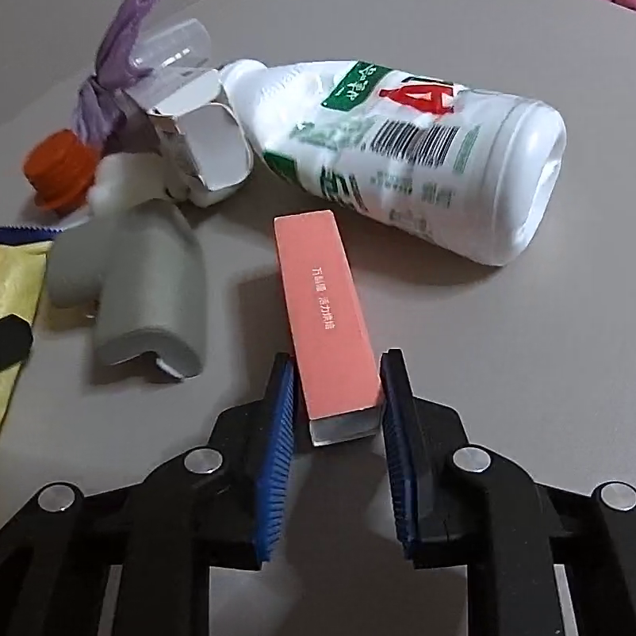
is the white bottle down or up from the salmon-pink box at (x=327, y=317) in the frame
up
If the camera stays put, does the white bottle need to go right or left to end up horizontally centred?
left
Estimate the width of the salmon-pink box at (x=327, y=317): is it above 2 inches?
no
